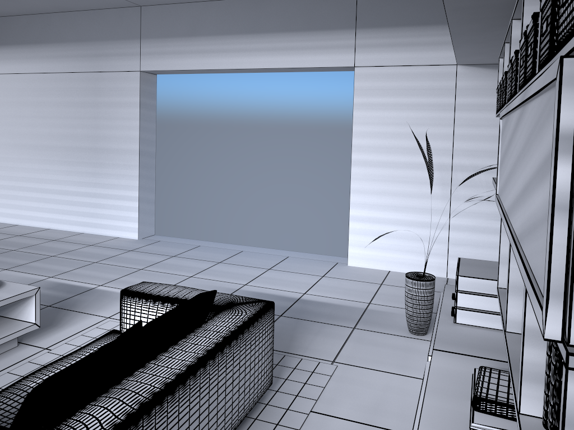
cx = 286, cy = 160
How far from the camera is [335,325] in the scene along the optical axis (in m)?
3.83

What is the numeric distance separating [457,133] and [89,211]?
490 cm

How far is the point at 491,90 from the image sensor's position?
496 cm

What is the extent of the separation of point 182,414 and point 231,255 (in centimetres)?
401

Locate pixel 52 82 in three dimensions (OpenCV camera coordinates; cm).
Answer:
(-329, -109, 695)

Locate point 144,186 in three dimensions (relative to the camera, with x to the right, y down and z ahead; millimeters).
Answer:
(-1911, 349, 6619)

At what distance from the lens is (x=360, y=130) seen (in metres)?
5.44

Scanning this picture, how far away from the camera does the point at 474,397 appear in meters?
1.67

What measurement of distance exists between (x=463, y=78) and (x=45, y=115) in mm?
5602

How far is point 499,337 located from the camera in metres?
2.56

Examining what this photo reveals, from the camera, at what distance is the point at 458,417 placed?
182 centimetres

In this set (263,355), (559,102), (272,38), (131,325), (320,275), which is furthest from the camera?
(272,38)

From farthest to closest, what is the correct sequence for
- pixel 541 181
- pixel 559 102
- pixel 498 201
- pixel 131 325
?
1. pixel 131 325
2. pixel 498 201
3. pixel 541 181
4. pixel 559 102

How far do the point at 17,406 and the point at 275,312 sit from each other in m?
2.26

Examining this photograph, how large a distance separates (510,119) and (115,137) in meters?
5.78

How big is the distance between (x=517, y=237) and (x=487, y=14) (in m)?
2.10

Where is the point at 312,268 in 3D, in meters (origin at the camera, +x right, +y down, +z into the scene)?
(0.28, 1.19, 5.41)

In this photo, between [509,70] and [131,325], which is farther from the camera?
[131,325]

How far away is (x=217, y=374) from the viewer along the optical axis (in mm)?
2121

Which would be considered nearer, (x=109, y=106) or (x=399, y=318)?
(x=399, y=318)

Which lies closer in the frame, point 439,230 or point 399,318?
point 399,318

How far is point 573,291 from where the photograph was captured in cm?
68

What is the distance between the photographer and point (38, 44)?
23.0 feet
